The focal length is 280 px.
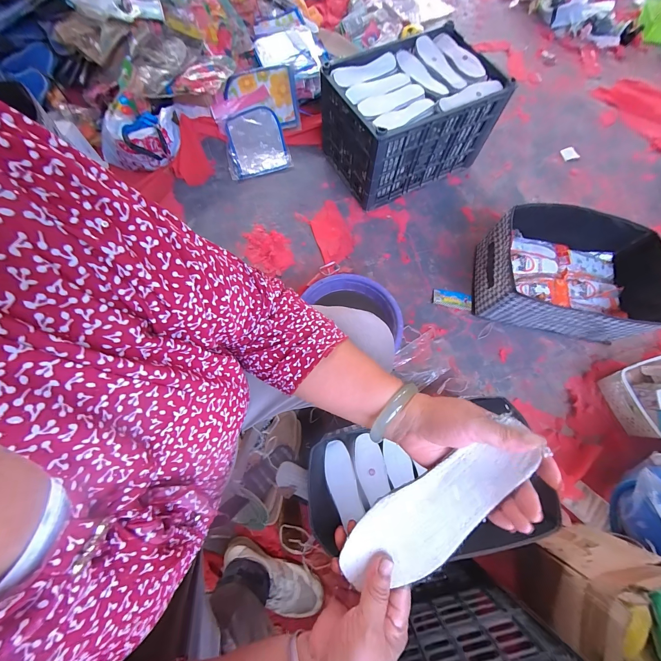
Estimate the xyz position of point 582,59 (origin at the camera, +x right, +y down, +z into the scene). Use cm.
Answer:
(119.7, -128.9, 133.3)

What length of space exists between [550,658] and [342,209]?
44.17 inches

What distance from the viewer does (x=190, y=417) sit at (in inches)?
9.10

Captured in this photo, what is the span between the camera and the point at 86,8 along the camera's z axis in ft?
3.55

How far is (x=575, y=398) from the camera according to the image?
816 mm

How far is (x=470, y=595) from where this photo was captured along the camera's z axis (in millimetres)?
530

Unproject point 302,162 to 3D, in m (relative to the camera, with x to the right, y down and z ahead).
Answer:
(-0.110, -0.663, 1.105)

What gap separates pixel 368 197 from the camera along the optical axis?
948 mm

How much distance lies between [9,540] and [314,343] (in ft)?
0.78

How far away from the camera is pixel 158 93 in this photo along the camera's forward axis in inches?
40.19

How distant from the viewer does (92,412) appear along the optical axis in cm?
17.1

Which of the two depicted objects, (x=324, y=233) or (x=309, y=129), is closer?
(x=324, y=233)

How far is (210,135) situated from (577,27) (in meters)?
1.82

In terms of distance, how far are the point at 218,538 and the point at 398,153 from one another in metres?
1.18

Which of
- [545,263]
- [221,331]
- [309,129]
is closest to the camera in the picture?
[221,331]

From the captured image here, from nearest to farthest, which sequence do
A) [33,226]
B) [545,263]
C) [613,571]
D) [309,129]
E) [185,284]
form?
1. [33,226]
2. [185,284]
3. [613,571]
4. [545,263]
5. [309,129]

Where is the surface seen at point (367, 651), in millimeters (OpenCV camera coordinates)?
(30, 260, 227)

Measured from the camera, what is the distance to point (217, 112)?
1110 millimetres

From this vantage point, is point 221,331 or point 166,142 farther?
point 166,142

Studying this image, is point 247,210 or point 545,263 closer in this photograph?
point 545,263

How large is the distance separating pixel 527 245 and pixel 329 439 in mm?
872

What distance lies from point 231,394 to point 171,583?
0.565 feet

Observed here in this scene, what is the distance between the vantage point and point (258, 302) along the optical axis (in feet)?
0.95
